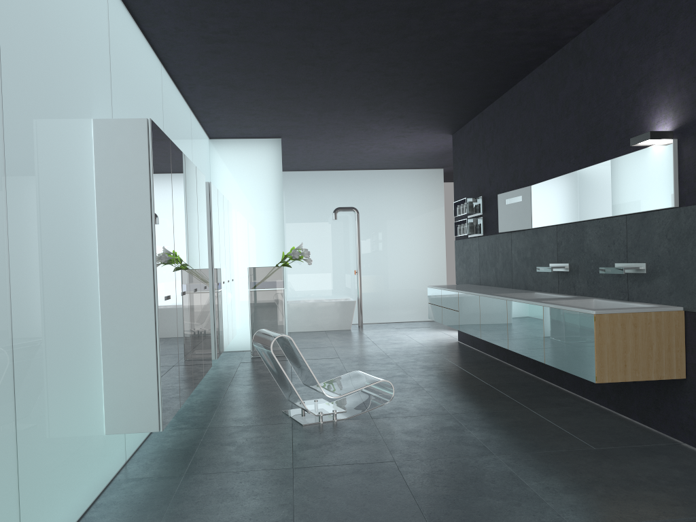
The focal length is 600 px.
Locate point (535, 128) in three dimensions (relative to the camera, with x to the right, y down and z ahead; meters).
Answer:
(2.29, -1.78, 7.37)

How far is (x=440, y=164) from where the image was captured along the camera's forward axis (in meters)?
14.4

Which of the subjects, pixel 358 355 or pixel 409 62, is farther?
pixel 358 355

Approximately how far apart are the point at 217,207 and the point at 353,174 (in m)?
7.12

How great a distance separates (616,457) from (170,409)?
11.0 ft

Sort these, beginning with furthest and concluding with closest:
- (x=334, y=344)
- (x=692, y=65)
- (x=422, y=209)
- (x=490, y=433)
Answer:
(x=422, y=209), (x=334, y=344), (x=490, y=433), (x=692, y=65)

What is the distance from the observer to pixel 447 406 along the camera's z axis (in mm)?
6223

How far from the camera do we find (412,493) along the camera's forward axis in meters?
3.91

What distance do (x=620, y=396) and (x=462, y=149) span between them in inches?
230

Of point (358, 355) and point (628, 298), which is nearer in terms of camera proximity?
point (628, 298)

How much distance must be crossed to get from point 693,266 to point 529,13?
9.08 feet

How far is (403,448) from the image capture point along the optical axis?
4854 mm

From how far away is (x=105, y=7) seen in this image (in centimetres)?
461

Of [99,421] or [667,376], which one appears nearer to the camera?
[99,421]

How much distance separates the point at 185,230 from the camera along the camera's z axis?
5485 millimetres

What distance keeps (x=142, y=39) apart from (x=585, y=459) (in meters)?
5.37

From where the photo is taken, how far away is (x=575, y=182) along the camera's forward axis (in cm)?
632

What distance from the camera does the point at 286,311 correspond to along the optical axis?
35.4ft

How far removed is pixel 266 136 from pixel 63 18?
696cm

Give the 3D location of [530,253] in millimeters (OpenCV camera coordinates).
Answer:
(2302, -256, 7600)

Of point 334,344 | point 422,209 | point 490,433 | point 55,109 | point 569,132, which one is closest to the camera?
point 55,109

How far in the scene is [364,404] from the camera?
240 inches

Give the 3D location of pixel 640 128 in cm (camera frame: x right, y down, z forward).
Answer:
(252, -125, 519)
